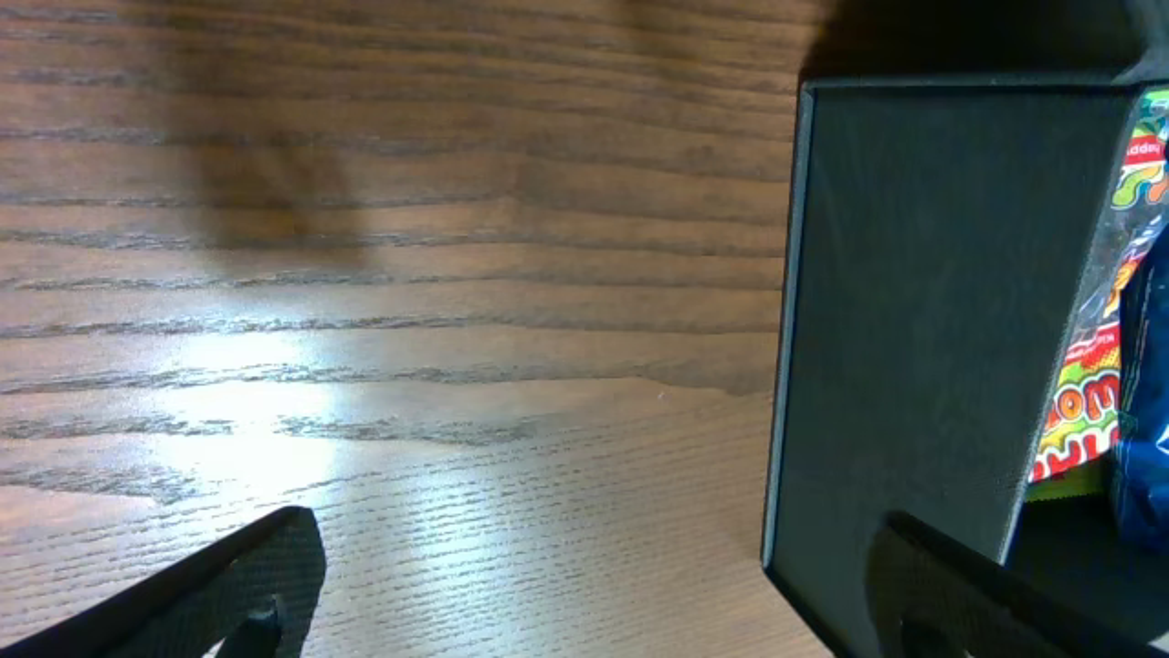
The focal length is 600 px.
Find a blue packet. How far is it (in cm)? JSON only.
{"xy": [1142, 448], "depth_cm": 23.3}
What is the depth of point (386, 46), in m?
0.126
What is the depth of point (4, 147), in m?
0.110
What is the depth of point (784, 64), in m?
0.160
